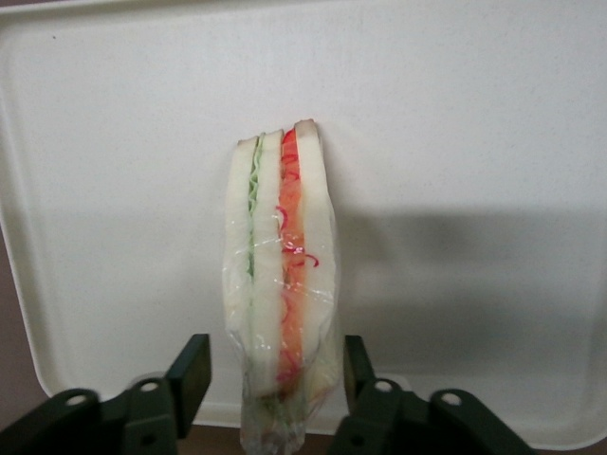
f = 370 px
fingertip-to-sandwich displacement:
right 0.1 cm, then up 3.2 cm, then back 0.7 cm
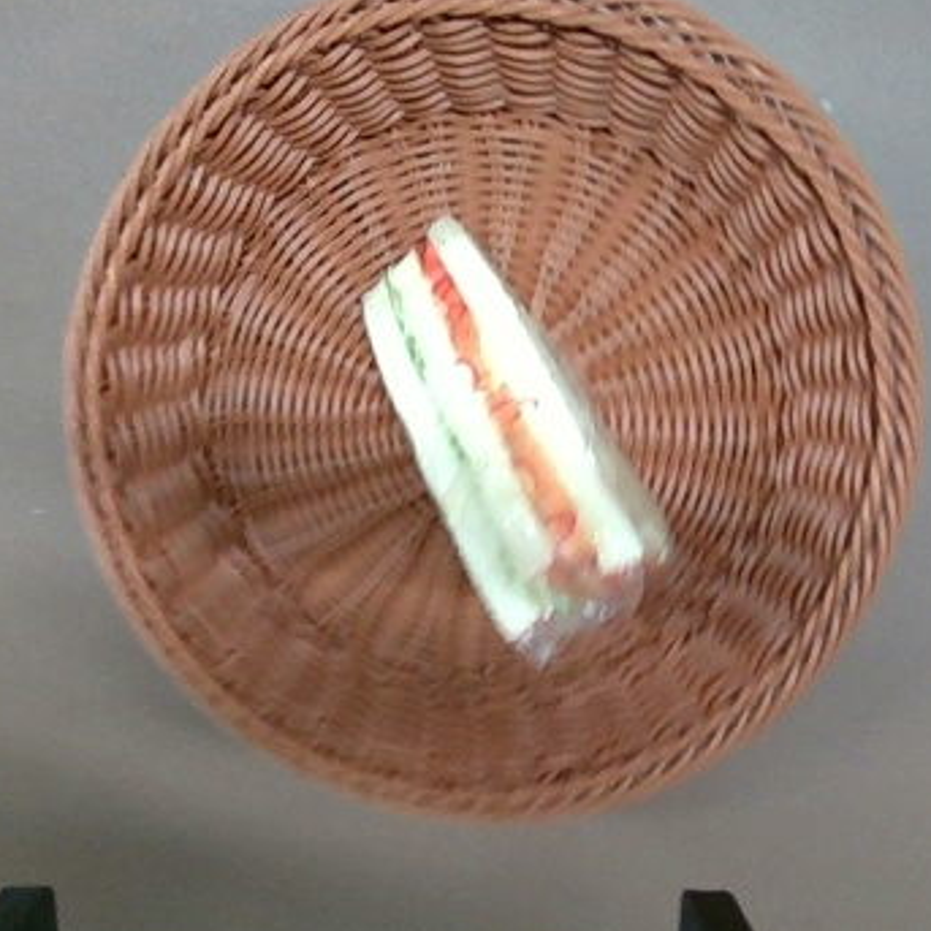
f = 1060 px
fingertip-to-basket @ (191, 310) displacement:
left 8.3 cm, then up 10.8 cm, then forward 24.4 cm
